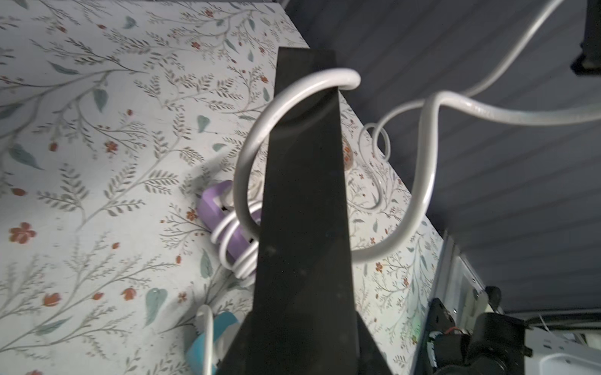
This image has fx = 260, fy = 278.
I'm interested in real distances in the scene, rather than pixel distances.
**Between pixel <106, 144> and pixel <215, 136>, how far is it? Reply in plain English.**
About 5.1 in, straight-line.

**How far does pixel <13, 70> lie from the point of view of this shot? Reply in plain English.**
Around 10.2 in.

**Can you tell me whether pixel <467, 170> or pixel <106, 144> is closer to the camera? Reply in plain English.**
That's pixel <106, 144>.

